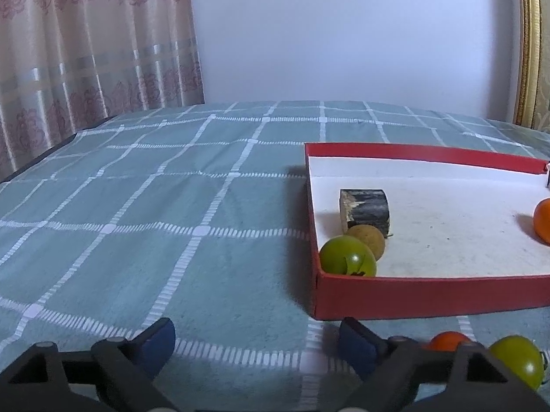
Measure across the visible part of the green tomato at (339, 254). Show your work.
True size: about 3.0 cm
Endpoints: (319, 253), (374, 257)
Size in pixels = sqrt((374 - 319)^2 + (257 - 253)^2) = 55 px
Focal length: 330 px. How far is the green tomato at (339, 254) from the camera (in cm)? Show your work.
Depth = focal length * true size / size in pixels = 330 * 3.0 / 55 = 18.0 cm
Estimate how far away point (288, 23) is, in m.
0.975
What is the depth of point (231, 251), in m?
0.223
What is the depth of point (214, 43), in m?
1.127
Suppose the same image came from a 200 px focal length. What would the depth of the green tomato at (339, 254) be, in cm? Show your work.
Depth = focal length * true size / size in pixels = 200 * 3.0 / 55 = 10.9 cm
